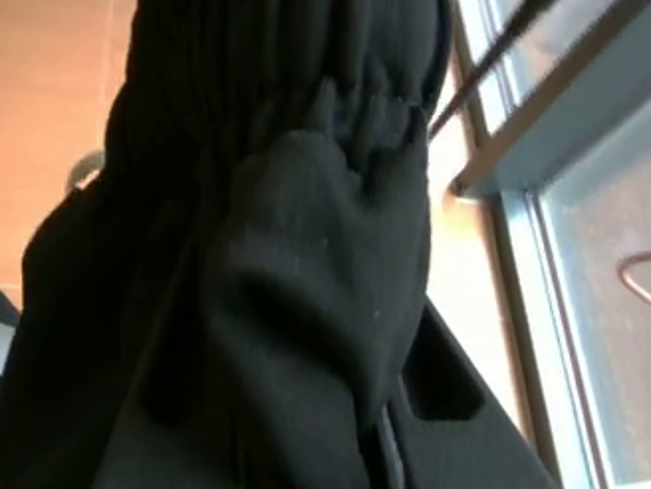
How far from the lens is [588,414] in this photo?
134.9 cm

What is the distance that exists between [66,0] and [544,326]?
1326 millimetres

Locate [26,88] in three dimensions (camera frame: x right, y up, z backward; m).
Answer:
(-0.665, 0.347, -1.339)

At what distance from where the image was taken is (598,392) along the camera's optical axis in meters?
1.359

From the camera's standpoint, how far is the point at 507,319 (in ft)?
4.647

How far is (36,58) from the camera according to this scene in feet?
4.530

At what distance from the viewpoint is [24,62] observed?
1369 millimetres

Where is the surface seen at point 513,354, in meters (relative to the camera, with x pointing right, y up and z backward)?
(0.378, -0.229, -1.382)

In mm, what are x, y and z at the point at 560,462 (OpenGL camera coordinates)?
(442, -418, -1288)

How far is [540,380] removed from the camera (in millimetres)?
1345

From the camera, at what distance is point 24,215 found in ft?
3.962

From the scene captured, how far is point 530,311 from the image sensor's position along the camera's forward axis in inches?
55.44

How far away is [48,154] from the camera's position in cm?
128.4
